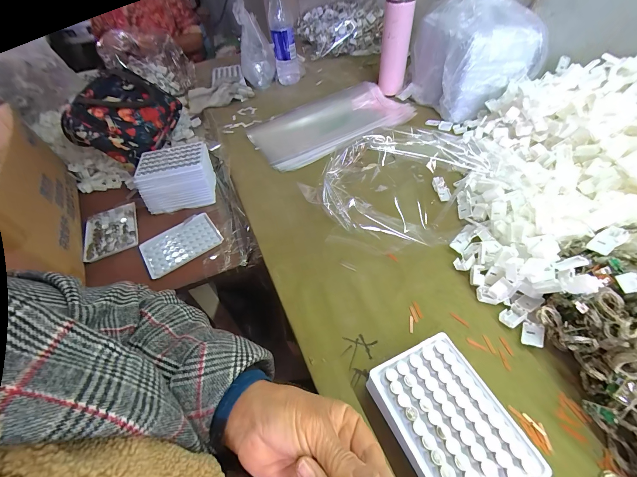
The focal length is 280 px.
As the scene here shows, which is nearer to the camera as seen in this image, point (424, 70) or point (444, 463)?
point (444, 463)

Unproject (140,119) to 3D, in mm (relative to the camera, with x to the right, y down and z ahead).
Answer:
(-399, -266, 630)

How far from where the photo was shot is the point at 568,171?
0.428 meters

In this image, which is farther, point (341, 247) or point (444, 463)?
point (341, 247)

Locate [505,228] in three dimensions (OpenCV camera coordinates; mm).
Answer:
(255, -13, 383)

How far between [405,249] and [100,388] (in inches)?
14.21

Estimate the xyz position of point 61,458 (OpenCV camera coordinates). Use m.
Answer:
(-0.137, 0.117, 0.150)

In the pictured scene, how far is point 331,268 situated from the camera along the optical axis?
40.4cm

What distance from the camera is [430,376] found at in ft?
0.901

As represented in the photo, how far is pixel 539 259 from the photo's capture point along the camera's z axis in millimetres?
324

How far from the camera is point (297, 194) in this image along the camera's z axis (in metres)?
0.510

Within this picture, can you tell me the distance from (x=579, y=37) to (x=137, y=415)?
33.26 inches

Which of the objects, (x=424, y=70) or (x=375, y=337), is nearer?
(x=375, y=337)

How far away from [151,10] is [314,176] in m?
1.553

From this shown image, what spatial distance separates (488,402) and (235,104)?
0.799 meters

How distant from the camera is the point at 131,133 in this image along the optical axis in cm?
61.1

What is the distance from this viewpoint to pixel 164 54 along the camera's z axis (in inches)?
40.24

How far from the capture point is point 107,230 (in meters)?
0.538

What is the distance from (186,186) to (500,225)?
1.758ft

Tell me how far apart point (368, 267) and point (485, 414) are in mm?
205

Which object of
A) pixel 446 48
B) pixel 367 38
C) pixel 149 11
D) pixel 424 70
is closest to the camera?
pixel 446 48

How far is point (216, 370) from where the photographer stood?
248mm

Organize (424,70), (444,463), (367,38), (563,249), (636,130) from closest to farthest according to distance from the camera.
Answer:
(444,463) → (563,249) → (636,130) → (424,70) → (367,38)
